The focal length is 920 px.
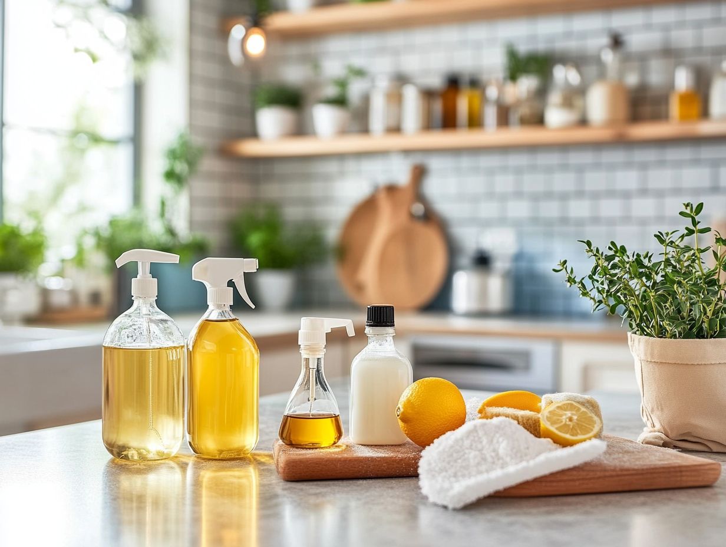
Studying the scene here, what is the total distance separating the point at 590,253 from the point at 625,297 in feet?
0.32

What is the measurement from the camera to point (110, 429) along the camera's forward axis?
1.18m

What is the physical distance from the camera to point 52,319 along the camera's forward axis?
10.9ft

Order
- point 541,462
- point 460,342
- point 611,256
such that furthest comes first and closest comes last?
1. point 460,342
2. point 611,256
3. point 541,462

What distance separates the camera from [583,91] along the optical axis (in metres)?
3.58

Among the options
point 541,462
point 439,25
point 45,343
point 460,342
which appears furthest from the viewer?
point 439,25

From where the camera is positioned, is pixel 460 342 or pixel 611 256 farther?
pixel 460 342

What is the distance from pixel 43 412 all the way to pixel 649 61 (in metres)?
2.59

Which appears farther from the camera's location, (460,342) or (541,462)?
(460,342)

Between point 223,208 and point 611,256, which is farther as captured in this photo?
point 223,208

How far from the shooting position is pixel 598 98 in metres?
3.44

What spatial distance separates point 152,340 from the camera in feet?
3.85

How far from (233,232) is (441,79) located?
1173 mm

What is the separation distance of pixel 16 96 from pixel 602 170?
2263 millimetres

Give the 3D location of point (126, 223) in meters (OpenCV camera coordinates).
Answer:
(-0.91, -0.19, 3.54)

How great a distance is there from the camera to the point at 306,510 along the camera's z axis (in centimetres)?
98

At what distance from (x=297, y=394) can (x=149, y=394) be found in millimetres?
186

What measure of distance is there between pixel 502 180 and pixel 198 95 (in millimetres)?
1377

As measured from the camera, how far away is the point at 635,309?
49.3 inches

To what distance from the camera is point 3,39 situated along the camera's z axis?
3.26 metres

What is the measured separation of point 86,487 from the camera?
3.50ft

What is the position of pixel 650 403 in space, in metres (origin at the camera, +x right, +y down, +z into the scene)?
(0.40, 0.18, 1.27)

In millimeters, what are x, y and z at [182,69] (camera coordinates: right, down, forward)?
(-780, -880, 3963)
